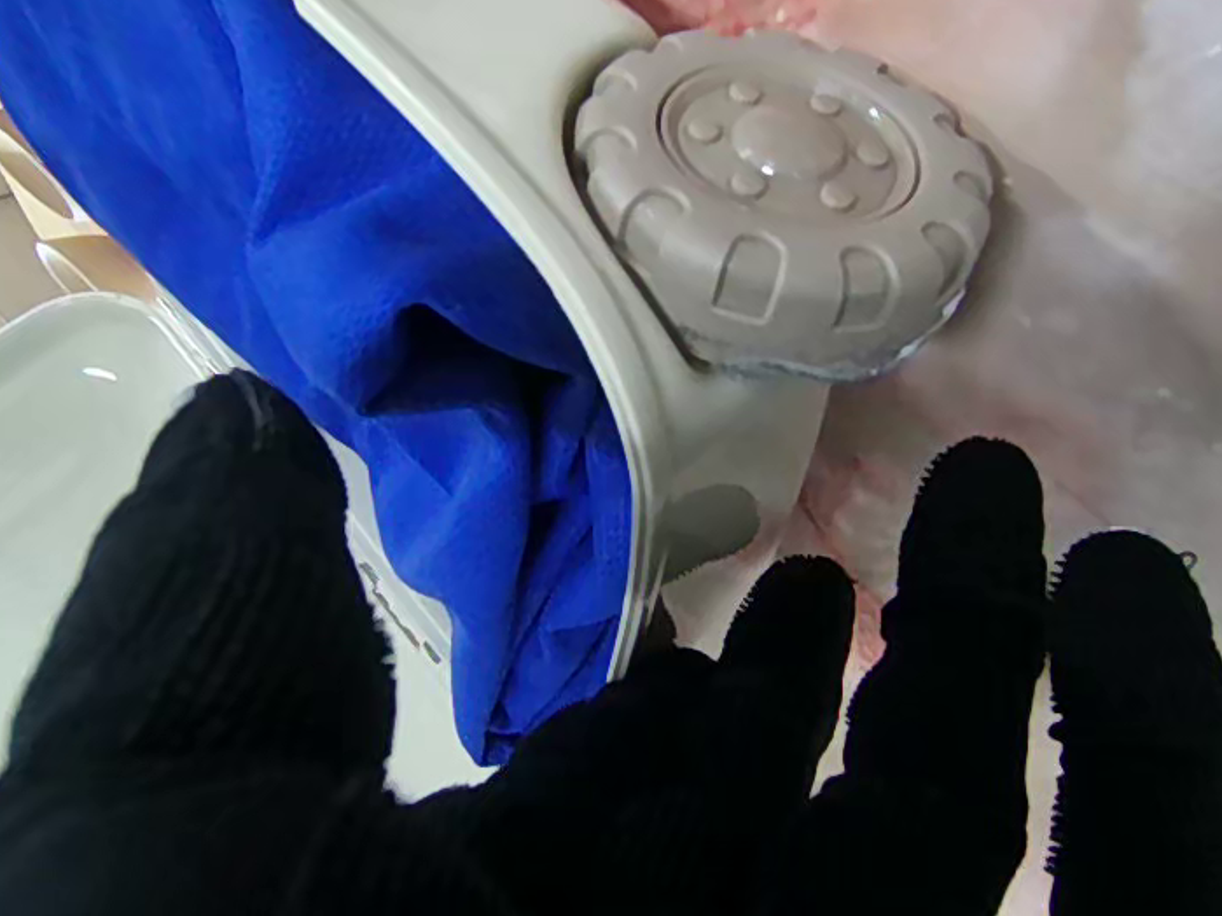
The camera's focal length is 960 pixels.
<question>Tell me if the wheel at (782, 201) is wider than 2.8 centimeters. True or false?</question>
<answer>True</answer>
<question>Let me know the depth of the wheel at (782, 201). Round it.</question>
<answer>About 12 centimeters</answer>
